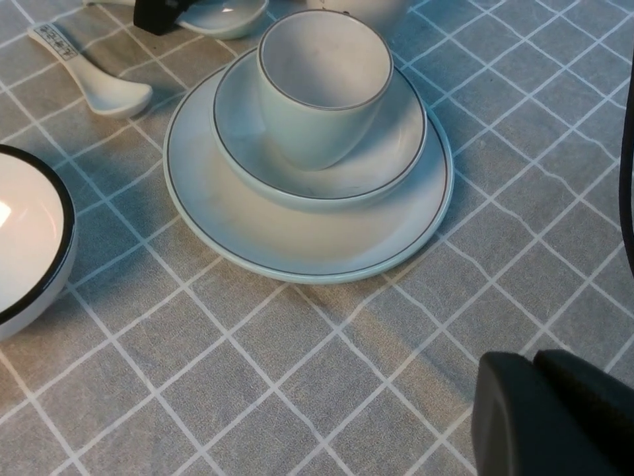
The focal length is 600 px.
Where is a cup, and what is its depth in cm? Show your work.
Location: (325, 63)
Edge pixels: (258, 90), (386, 90)
Size in the image = 386 − 258 = 128 px
True size ≈ 6.7 cm
Depth = focal length × true size / size in the image = 600 × 6.7 / 128 = 31.4 cm
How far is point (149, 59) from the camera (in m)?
0.43
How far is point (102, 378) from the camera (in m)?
0.31
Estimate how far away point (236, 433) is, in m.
0.30
